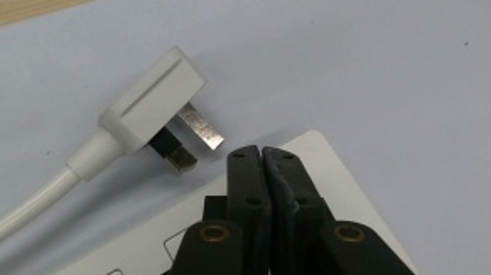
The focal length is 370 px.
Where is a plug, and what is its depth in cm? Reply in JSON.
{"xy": [134, 120], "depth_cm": 11.3}
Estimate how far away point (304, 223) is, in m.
0.079
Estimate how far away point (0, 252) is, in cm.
13.2
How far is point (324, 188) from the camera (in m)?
0.118
